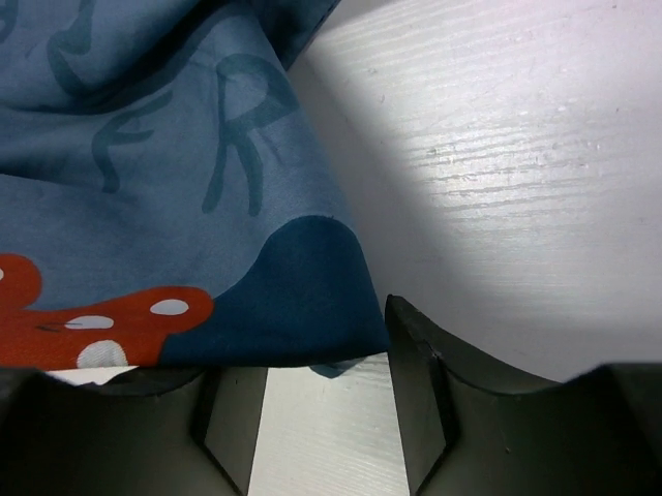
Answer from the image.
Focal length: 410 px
- How far does the camera sit from pixel [366, 29], in millimeters?
- Around 143 mm.
- For this image, is pixel [639, 353] less than 48 mm away from the camera?
- No.
- How far away does pixel [439, 73] sit from the point where this was shot, in millimeters?
- Around 132 mm.
